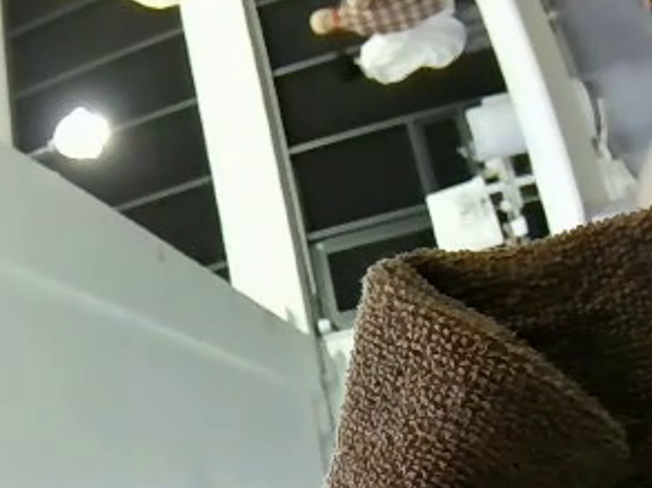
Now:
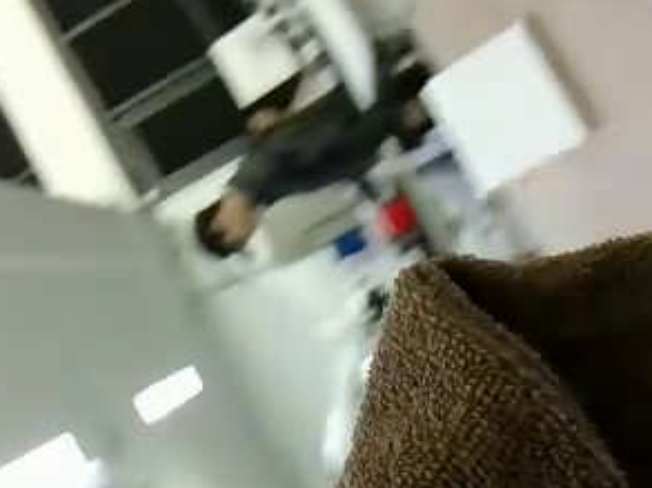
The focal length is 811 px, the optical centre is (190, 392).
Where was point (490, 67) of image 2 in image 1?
out of view
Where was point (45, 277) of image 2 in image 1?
[205, 363]
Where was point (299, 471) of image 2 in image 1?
out of view
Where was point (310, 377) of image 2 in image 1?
out of view
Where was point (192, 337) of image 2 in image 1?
[319, 471]
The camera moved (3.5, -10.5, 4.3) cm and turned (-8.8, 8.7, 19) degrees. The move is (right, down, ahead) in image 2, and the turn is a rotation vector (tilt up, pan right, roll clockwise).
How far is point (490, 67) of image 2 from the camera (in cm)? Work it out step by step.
In image 1: out of view, so can't triangulate
Depth by eye: about 58.3 cm
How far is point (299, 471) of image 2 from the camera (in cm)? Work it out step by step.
In image 1: out of view, so can't triangulate
Depth by eye: about 621.3 cm
